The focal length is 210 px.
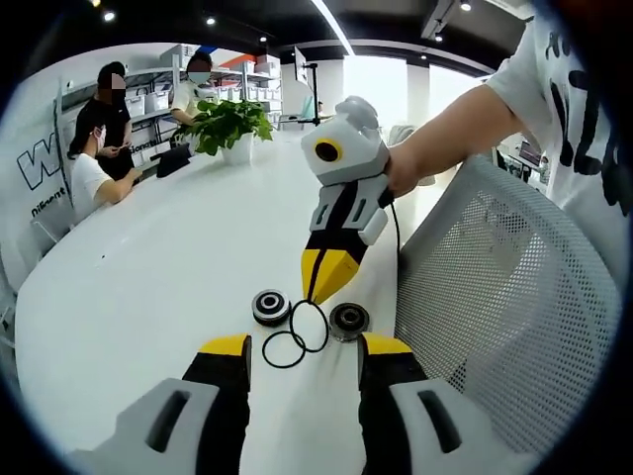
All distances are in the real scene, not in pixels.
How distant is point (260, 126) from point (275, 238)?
0.583 metres

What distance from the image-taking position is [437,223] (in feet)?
0.857

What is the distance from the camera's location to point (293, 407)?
143 millimetres

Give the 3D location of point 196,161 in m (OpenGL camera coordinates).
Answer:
(-0.663, 0.450, -0.982)

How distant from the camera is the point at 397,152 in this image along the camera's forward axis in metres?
0.222

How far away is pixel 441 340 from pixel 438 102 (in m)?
5.209

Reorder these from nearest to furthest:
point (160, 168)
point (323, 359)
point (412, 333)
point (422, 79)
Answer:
point (323, 359)
point (412, 333)
point (160, 168)
point (422, 79)

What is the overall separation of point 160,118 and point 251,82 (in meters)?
2.036

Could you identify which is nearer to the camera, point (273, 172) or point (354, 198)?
point (354, 198)

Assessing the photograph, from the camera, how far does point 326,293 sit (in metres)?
0.167

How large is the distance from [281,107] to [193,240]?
4.461 metres

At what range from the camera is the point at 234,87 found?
250.8cm

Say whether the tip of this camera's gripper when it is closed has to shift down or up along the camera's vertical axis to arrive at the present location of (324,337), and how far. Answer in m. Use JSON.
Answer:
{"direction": "down", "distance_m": 0.042}

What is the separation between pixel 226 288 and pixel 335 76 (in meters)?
5.269

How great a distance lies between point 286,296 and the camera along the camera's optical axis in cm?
22.8

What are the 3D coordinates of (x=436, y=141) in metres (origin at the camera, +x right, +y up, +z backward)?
(0.160, 0.132, -0.217)

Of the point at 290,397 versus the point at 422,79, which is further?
the point at 422,79

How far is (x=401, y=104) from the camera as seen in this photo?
12.198 feet

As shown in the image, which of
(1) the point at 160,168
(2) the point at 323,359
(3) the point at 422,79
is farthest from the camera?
(3) the point at 422,79

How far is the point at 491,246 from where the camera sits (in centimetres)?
15.9

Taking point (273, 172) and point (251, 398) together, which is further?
point (273, 172)

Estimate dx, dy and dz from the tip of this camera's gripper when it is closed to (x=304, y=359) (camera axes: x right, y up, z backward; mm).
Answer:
(-14, -57, -68)

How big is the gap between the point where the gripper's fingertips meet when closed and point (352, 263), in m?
0.073

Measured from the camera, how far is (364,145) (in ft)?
0.560

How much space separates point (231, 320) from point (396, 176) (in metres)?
0.252

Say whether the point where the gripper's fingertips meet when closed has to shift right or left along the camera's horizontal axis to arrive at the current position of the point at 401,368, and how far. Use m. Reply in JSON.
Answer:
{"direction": "right", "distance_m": 0.033}

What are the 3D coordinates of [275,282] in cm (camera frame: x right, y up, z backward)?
(-5.2, -5.3, -27.1)
